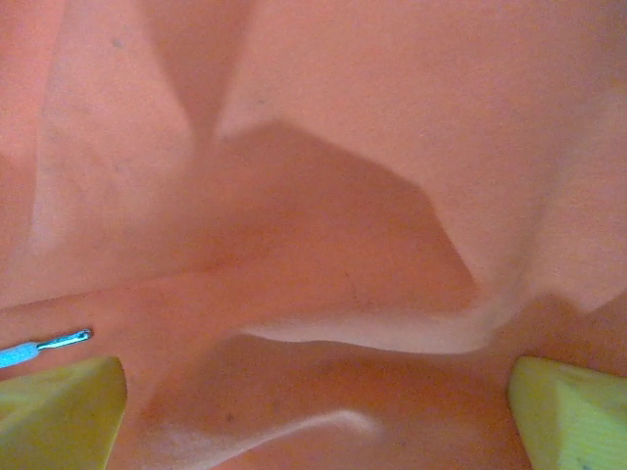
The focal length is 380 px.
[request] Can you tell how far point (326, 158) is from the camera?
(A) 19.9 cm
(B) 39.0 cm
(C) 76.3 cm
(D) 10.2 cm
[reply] (D)
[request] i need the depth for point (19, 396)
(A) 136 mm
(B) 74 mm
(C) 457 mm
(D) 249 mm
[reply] (B)
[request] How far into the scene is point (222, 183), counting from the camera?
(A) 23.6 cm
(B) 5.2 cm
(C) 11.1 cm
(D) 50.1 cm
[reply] (C)
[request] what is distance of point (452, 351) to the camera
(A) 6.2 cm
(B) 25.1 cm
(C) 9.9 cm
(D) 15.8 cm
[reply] (C)
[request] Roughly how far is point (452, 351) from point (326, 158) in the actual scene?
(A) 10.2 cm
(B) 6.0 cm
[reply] (B)
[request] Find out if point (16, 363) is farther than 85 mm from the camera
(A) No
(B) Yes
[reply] (B)
